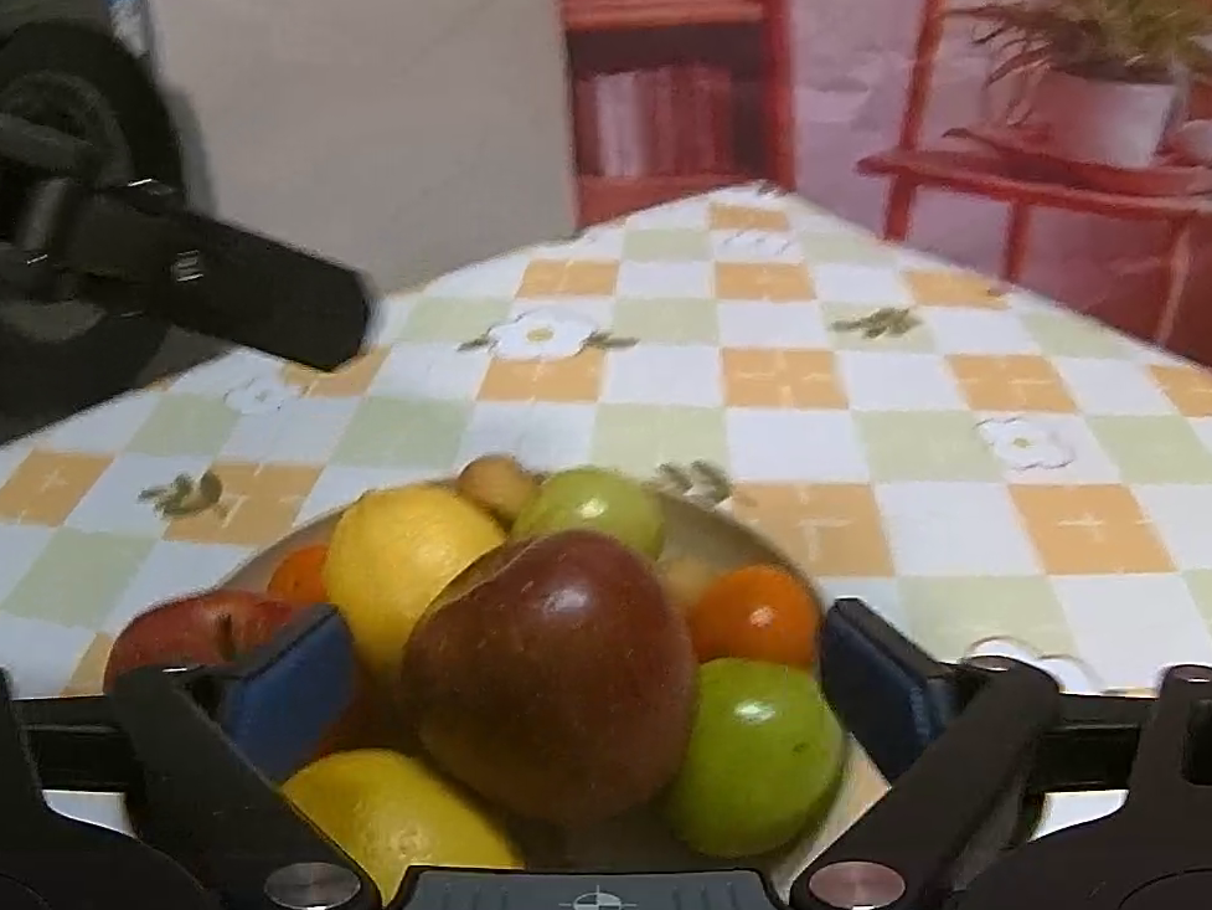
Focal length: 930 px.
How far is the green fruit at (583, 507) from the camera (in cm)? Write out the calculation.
Physical size ~ 4.0 cm
Edges: (531, 499), (663, 520)
Size in pixels = sqrt((663 - 531)**2 + (520 - 499)**2) = 134 px
Depth = focal length * physical size / size in pixels = 930 * 4.0 / 134 = 27.8 cm
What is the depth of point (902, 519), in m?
0.33
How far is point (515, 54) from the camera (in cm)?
111.7
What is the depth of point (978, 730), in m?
0.08
